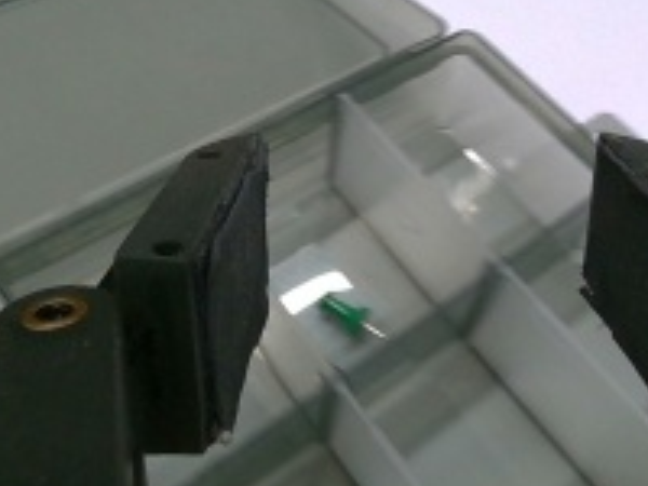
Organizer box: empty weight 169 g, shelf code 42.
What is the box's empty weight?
169 g

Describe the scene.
A clear plastic box divided into compartments sits open on a pale surface, with a small green pushpin in one compartment. The black jaws of a gripper are in view on the left and right.

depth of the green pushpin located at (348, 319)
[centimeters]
19.8 cm

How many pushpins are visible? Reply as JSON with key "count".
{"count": 1}

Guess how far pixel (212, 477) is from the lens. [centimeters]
17.6 cm

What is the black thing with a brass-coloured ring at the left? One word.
Gripper

